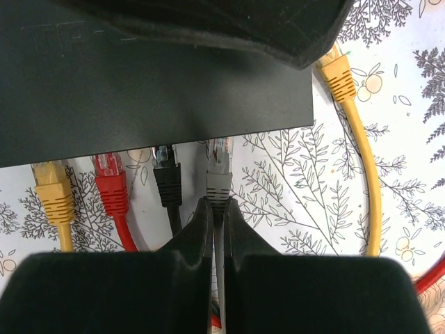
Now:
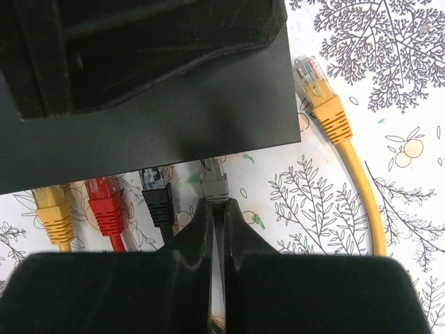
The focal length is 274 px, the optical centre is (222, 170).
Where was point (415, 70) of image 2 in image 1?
[381, 7]
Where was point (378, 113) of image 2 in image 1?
[346, 45]
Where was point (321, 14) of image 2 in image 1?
out of view
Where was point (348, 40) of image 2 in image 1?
out of view
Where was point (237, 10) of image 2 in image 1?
moved
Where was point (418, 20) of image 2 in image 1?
out of view
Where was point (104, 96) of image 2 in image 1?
moved
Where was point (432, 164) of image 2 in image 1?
[388, 101]
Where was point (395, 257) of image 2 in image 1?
[350, 192]
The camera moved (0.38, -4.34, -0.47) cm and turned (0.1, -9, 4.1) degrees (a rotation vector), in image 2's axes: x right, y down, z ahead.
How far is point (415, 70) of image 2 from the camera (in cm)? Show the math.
In image 1: (381, 7)
Lens distortion: small
Without the rotation = (381, 7) rotated by (-0.1, 9, -4.1) degrees = (430, -24)
Shift in y = -24 - 70 = -94 px
Pixels from centre = -24 - 170 = -194 px
Depth = (focal length · move down - pixels from centre · move ahead) / shift = (274 · (-4.34) - (-194) · (-0.47)) / (-94) = (-1189.16 - 91.18) / (-94) = -1280.34 / (-94) = 13.6 cm
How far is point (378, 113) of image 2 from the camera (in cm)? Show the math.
In image 1: (346, 45)
Lens distortion: small
Without the rotation = (346, 45) rotated by (-0.1, 9, -4.1) degrees = (392, 24)
Shift in y = 24 - 113 = -89 px
Pixels from centre = 24 - 170 = -146 px
Depth = (focal length · move down - pixels from centre · move ahead) / shift = (274 · (-4.34) - (-146) · (-0.47)) / (-89) = (-1189.16 - 68.62) / (-89) = -1257.78 / (-89) = 14.1 cm
